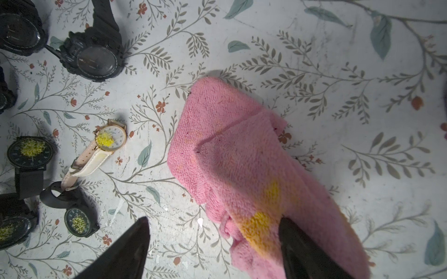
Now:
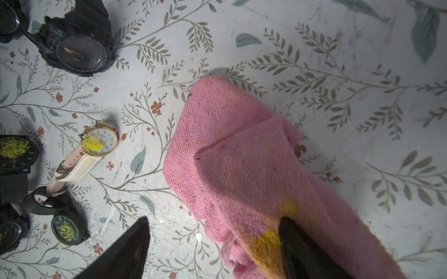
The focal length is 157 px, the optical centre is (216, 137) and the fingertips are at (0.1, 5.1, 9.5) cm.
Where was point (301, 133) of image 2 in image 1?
[286, 122]
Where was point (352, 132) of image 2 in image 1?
[329, 120]
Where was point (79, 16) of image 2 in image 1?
[97, 30]
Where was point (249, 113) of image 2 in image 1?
[241, 107]
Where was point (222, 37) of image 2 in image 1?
[217, 44]
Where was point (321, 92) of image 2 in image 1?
[301, 86]
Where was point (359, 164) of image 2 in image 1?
[337, 146]
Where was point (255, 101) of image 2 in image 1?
[246, 97]
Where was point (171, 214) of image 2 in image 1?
[174, 202]
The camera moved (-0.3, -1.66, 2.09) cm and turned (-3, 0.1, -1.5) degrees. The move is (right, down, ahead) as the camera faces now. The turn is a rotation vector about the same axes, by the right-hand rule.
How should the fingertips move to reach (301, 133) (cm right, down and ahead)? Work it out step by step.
Match in image 1: (286, 122)
Lens distortion: small, but non-square pixels can throw off triangulation
Estimated depth ≈ 12.6 cm
Right of the camera = (x − centre x) × depth / focal length = (301 − 216) × 12.6 / 157 = 6.8 cm
Down from the camera = (y − centre y) × depth / focal length = (133 − 137) × 12.6 / 157 = -0.3 cm
Offset = (right, down, depth) − fingertips = (6.8, -0.3, 12.6) − (0.1, 5.1, 9.5) = (6.7, -5.4, 3.1) cm
Between the fingers? no
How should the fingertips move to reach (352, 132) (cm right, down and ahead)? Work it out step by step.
Match in image 1: (329, 120)
Lens distortion: small
Without the rotation = (329, 120) rotated by (3, -0.1, 1.5) degrees = (330, 115)
Parallax in x = 330 − 352 = -22 px
Pixels from centre = 330 − 216 = 114 px
Depth = (focal length × move right − pixels from centre × move ahead) / parallax = (157 × (-0.3) − 114 × 2.09) / (-22) = (-47.1 − 238.26) / (-22) = -285.36 / (-22) = 13.0 cm
Right of the camera = (x − centre x) × depth / focal length = (352 − 216) × 13.0 / 157 = 11.3 cm
Down from the camera = (y − centre y) × depth / focal length = (132 − 137) × 13.0 / 157 = -0.4 cm
Offset = (right, down, depth) − fingertips = (11.3, -0.4, 13.0) − (0.1, 5.1, 9.5) = (11.2, -5.5, 3.5) cm
Between the fingers? no
